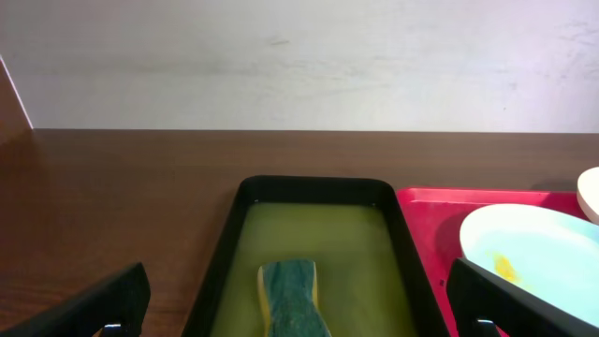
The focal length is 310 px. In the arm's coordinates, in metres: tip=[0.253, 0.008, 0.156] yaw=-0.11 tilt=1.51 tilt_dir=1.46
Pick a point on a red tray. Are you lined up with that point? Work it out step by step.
Red tray: at (435, 207)
Spot straight below the gripper: below the image
Gap right in the image ≈ 0.182 m
Gap up in the image ≈ 0.258 m
Image right, in the arm's axes = (cos(yaw), sin(yaw)) = (cos(-0.11), sin(-0.11)) = (0.994, -0.110)
Image up, in the arm's axes = (-sin(yaw), cos(yaw)) = (0.110, 0.994)
Move = gap right · image right + gap up · image up = 0.182 · (0.994, -0.110) + 0.258 · (0.110, 0.994) = (0.209, 0.236) m
Target = tip + move = (0.253, 0.008) + (0.209, 0.236) = (0.462, 0.244) m
Distance to move = √(0.209² + 0.236²) = 0.315 m
Lined up (within 0.02 m)? 0.315 ≥ 0.02, so no
